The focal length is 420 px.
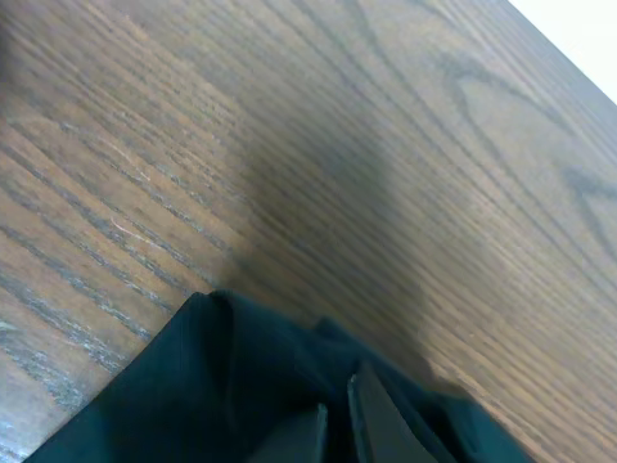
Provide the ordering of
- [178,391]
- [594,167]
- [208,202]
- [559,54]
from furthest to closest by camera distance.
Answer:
[559,54]
[594,167]
[208,202]
[178,391]

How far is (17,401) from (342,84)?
18.3cm

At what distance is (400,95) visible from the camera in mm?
223

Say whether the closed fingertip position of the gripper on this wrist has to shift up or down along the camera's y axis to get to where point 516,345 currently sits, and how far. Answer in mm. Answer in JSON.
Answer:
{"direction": "down", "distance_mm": 24}

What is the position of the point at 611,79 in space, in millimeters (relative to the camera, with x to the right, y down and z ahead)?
(224, -113, 291)

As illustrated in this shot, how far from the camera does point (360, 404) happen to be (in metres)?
0.07

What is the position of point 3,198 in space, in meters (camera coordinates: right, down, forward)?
(-0.101, -0.011, 0.146)

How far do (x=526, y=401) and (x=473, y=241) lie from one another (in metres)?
0.08

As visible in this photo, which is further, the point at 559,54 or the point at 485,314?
the point at 559,54

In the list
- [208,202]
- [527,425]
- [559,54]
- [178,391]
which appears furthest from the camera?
[559,54]

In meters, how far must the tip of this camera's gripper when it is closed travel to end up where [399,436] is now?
0.04

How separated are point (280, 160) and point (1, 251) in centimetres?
10.5

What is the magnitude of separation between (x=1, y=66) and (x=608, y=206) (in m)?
0.33

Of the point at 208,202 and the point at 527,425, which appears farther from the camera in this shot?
the point at 527,425

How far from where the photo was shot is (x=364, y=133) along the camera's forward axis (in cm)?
20.7

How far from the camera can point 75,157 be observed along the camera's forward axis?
15.7 centimetres

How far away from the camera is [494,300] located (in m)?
0.21

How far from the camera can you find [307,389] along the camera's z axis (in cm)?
7.6

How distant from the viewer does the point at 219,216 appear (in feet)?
0.56

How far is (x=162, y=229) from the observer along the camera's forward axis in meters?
0.16

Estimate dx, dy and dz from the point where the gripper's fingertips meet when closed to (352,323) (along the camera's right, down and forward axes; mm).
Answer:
(13, 5, 82)

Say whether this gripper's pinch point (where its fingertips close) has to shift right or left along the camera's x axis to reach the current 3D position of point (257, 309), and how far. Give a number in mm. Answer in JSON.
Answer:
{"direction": "left", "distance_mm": 25}

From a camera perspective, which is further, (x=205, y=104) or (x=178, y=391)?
(x=205, y=104)

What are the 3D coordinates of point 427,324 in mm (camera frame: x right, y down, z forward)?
(55, 43, 190)

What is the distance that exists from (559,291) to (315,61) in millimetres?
184

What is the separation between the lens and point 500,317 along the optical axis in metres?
0.21

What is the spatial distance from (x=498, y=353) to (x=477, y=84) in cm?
15.9
